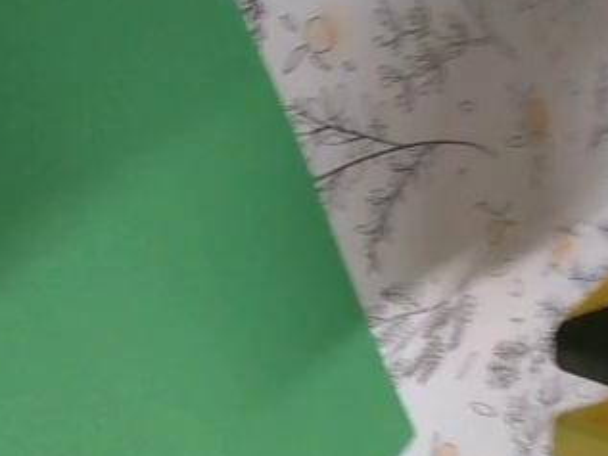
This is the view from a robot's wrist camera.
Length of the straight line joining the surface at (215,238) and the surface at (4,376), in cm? Around 5.2 centimetres, point to point.
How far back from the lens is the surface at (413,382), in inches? It's roughly 8.6 inches from the lens.
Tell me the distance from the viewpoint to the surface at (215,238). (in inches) I'd say 6.8 inches.
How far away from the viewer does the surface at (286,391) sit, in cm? It's about 18.7 centimetres away.
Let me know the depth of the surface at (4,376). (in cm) Maybe 14.6 centimetres.
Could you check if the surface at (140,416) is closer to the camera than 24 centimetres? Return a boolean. True
